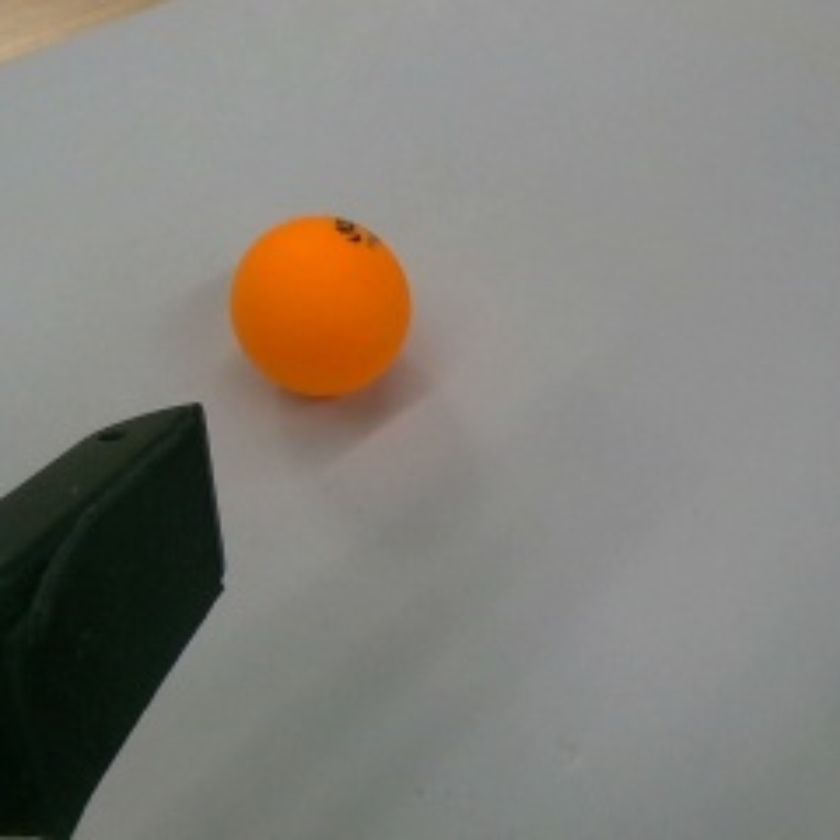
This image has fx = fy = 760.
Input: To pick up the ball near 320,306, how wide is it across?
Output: I'd say 1.5 inches.
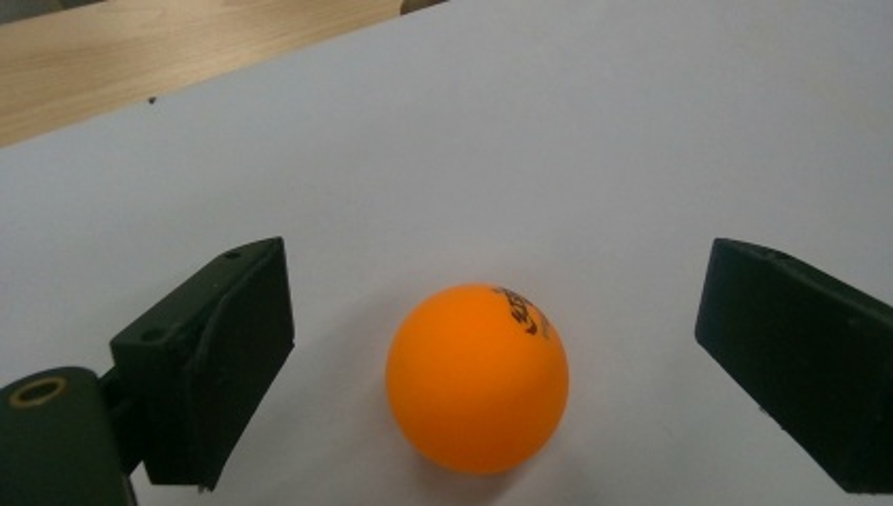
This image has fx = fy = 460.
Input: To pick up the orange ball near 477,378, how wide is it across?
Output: I'd say 1.5 inches.
